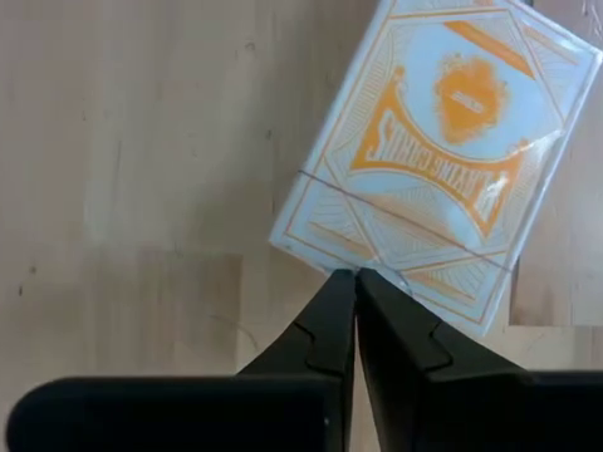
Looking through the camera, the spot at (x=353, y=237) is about 11 cm away.
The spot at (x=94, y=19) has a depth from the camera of 11 cm.
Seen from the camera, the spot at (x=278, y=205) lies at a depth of 12 cm.
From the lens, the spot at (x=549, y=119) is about 11 cm away.
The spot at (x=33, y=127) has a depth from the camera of 11 cm.
